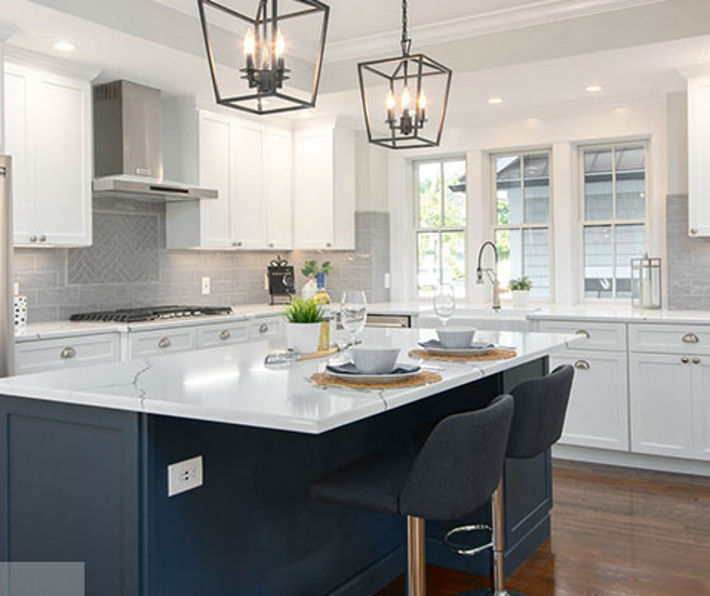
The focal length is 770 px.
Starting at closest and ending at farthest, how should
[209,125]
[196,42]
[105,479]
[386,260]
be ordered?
[105,479] → [196,42] → [209,125] → [386,260]

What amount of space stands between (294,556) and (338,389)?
0.81 meters

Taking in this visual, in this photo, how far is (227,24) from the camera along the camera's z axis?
14.6 feet

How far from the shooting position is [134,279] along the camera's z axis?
16.9 ft

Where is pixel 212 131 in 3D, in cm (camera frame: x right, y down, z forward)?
(-100, -117, 530)

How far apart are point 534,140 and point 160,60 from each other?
2.91 meters

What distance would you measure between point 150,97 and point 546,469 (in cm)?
320

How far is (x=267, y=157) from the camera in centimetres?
584

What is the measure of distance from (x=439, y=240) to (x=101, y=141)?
116 inches

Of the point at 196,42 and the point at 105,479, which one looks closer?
the point at 105,479

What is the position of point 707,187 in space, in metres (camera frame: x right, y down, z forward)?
(2.15, -0.68, 4.74)

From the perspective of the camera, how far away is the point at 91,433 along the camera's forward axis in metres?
2.03

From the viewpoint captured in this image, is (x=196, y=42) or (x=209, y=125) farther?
(x=209, y=125)

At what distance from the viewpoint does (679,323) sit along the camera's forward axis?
4.53 meters

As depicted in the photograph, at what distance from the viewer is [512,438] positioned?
2607 millimetres

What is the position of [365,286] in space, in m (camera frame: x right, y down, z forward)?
(0.08, -0.09, 6.30)

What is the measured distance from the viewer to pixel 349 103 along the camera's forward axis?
17.8 ft

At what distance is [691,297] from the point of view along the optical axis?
5.06 meters

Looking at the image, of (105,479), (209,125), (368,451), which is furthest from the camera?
(209,125)

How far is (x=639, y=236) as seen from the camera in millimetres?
5565

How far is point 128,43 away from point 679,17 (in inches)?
114

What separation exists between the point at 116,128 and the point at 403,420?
8.57 ft

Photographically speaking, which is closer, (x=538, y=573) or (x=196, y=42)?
(x=538, y=573)
